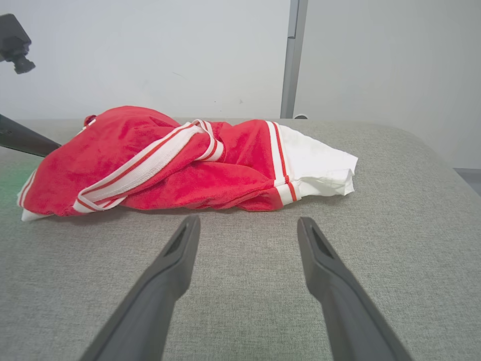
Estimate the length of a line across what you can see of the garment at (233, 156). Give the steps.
True size ~ 31.8 cm
Edges: (39, 164), (344, 152)
Size in pixels = sqrt((344 - 39)**2 + (164 - 152)**2) = 305 px
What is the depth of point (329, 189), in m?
0.251
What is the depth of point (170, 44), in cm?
54.5
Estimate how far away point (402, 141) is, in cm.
39.7
